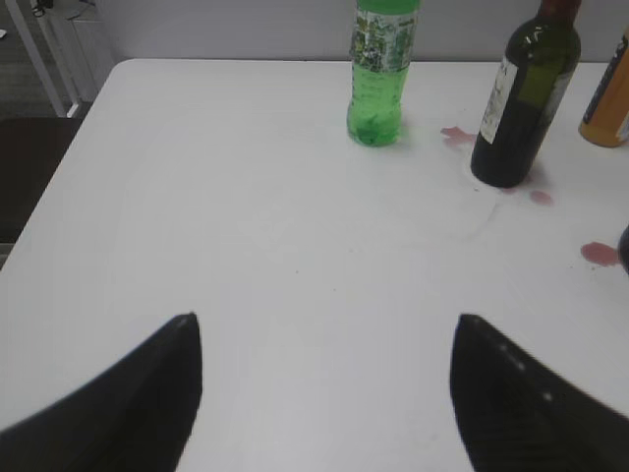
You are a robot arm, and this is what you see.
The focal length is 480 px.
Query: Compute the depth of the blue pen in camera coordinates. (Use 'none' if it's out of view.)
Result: none
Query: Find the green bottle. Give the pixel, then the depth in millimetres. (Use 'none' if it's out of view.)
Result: column 375, row 74, 513 mm
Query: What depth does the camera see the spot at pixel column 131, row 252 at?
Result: The spot at pixel column 131, row 252 sits about 469 mm away.
